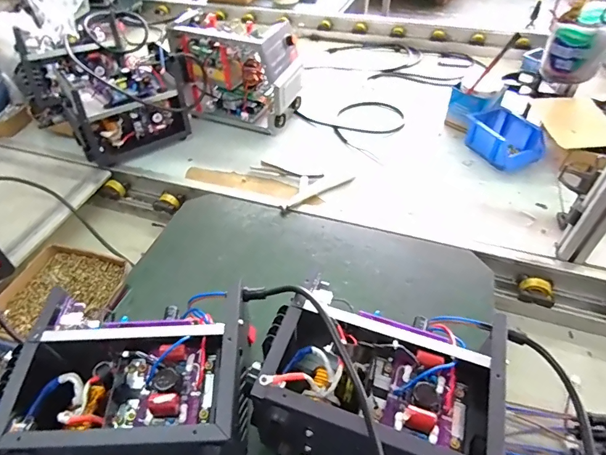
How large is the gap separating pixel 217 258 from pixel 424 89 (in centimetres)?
92.1

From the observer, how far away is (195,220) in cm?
77.1

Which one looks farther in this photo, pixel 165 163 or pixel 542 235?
pixel 165 163

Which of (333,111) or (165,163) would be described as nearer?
(165,163)

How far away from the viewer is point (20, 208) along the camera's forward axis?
0.822 m

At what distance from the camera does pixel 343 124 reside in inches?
41.00

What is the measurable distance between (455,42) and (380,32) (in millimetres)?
283

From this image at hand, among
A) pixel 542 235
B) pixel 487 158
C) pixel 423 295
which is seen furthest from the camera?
pixel 487 158

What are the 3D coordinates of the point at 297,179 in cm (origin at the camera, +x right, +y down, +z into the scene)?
(-1.3, -10.3, 87.3)

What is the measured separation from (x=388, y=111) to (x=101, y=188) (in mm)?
741

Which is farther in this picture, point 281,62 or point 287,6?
point 287,6

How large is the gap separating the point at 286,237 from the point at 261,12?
138.0 cm

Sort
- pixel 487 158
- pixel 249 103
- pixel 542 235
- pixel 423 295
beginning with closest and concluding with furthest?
pixel 423 295 < pixel 542 235 < pixel 487 158 < pixel 249 103

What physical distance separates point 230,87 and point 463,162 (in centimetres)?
57.6

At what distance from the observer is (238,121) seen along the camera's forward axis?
102.2cm

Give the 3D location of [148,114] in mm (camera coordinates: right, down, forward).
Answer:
(-364, -264, 932)

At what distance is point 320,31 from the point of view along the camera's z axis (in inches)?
65.26

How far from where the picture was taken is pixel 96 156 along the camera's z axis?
2.963 feet

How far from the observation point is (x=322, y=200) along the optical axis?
83.4 centimetres

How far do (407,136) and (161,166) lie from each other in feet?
1.976

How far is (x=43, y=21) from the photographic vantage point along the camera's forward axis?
119.0 cm

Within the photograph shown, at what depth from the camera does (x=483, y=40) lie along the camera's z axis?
1.497 meters

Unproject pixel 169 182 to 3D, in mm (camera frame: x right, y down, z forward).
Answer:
(-310, -105, 920)
